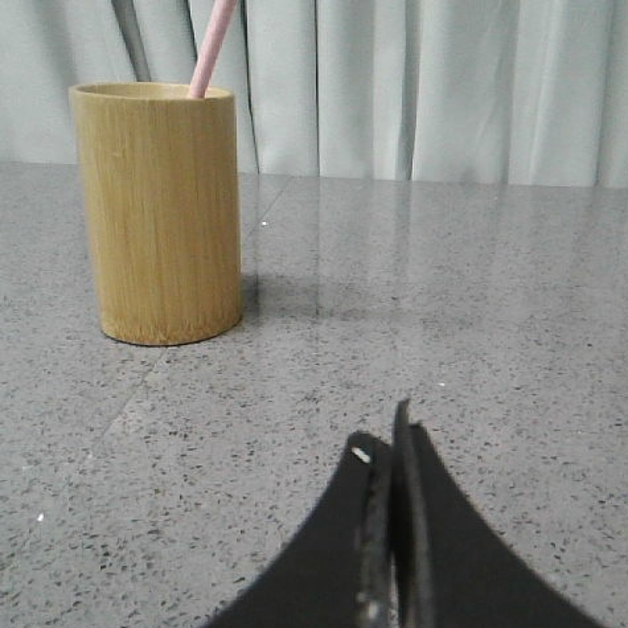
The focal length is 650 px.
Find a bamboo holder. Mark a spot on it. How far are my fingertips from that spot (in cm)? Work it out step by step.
Where the fingertips would meet: at (393, 480), depth ~ 11.7 cm
Bamboo holder: at (160, 213), depth ~ 32.9 cm
Forward = object depth - fingertip depth = 32.9 - 11.7 = 21.2 cm
Right of the fingertips ~ -11.2 cm
Down from the fingertips ~ -7.6 cm
Total distance = sqrt(forward**2 + right**2 + down**2) = sqrt(21.2**2 + (-11.2)**2 + (-7.6)**2) = 25.2 cm
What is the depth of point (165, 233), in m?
0.334
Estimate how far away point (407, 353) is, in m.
0.359
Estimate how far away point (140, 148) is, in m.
0.316
